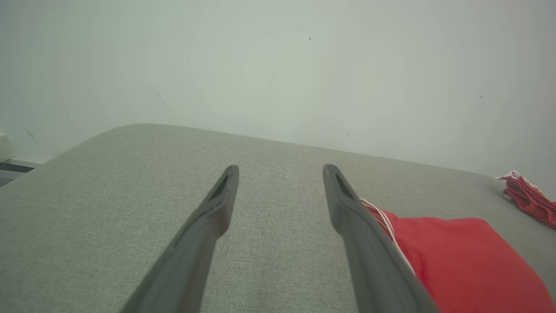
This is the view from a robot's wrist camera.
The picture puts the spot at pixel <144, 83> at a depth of 59.5 cm.
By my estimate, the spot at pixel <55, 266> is 17.7 cm from the camera.
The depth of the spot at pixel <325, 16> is 53.8 cm.
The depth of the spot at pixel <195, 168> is 32.7 cm.
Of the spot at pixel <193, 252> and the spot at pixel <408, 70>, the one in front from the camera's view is the spot at pixel <193, 252>.
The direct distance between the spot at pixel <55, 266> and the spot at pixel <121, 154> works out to 20.9 cm.
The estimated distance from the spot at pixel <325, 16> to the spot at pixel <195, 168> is 51.6 cm.
